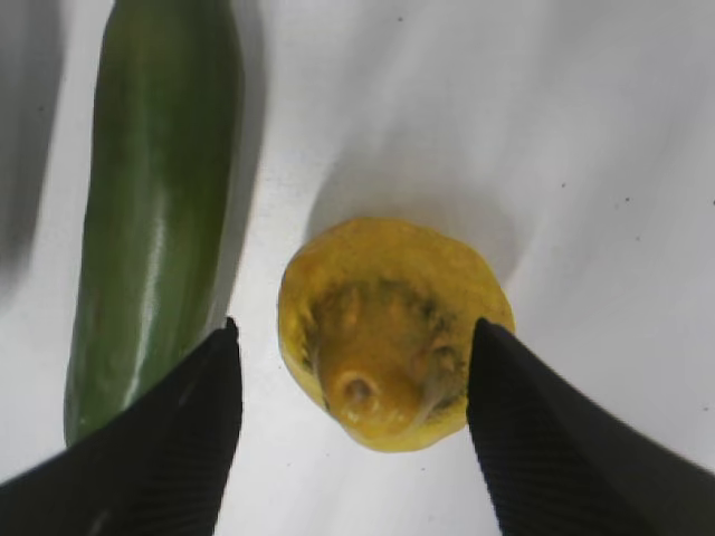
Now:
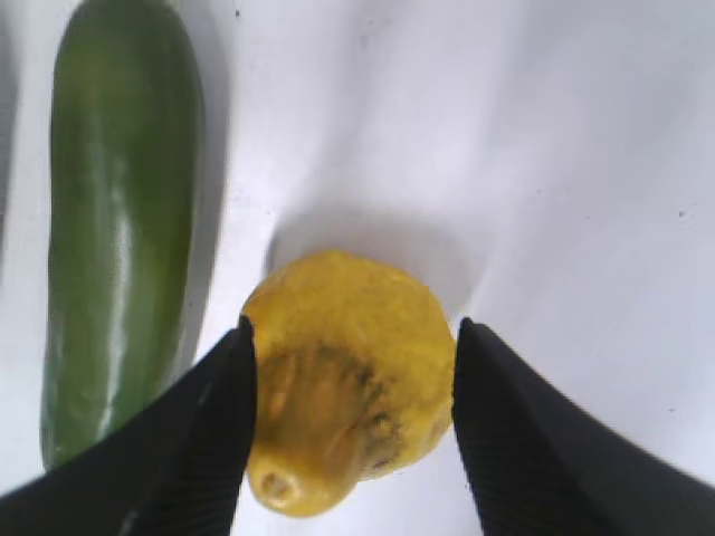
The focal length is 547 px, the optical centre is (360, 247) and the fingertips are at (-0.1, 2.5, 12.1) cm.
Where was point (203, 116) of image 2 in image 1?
[243, 88]
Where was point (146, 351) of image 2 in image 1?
[178, 315]
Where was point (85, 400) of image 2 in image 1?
[113, 369]
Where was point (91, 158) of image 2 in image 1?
[134, 118]
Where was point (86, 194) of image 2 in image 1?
[127, 156]
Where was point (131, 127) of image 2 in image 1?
[174, 90]
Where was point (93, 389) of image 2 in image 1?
[121, 357]
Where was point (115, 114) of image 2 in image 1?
[160, 75]
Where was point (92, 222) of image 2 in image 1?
[131, 184]
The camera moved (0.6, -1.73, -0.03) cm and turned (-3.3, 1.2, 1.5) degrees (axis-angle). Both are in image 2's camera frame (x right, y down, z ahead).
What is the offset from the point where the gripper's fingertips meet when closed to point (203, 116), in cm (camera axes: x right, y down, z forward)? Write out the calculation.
Match in image 1: (243, 88)
Lens distortion: small
With the camera's turn undone = (243, 88) rotated by (3.3, -1.2, -1.5) degrees = (224, 56)
Shift in y = 56 - 116 = -60 px
Pixels from centre = 56 - 247 = -191 px
Depth = (focal length * move down - pixels from centre * move ahead) / shift = (547 * (-1.73) - (-191) * (-0.03)) / (-60) = (-946.31 - 5.73) / (-60) = -952.04 / (-60) = 15.9 cm
Right of the camera = (x - centre x) * depth / focal length = (203 - 360) * 15.9 / 547 = -4.6 cm
Down from the camera = (y - centre y) * depth / focal length = (116 - 247) * 15.9 / 547 = -3.8 cm
Offset = (right, down, depth) - fingertips = (-4.6, -3.8, 15.9) - (-0.1, 2.5, 12.1) = (-4.5, -6.3, 3.8) cm
Between the fingers? no
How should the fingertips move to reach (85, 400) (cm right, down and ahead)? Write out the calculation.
Match in image 1: (113, 369)
Lens distortion: small
With the camera's turn undone = (113, 369) rotated by (3.3, -1.2, -1.5) degrees = (105, 344)
Shift in y = 344 - 400 = -56 px
Pixels from centre = 344 - 247 = 97 px
Depth = (focal length * move down - pixels from centre * move ahead) / shift = (547 * (-1.73) - 97 * (-0.03)) / (-56) = (-946.31 - (-2.91)) / (-56) = -943.4 / (-56) = 16.8 cm
Right of the camera ~ -8.3 cm
Down from the camera ~ 4.6 cm
Offset = (right, down, depth) - fingertips = (-8.3, 4.6, 16.8) - (-0.1, 2.5, 12.1) = (-8.2, 2.1, 4.7) cm
Between the fingers? no
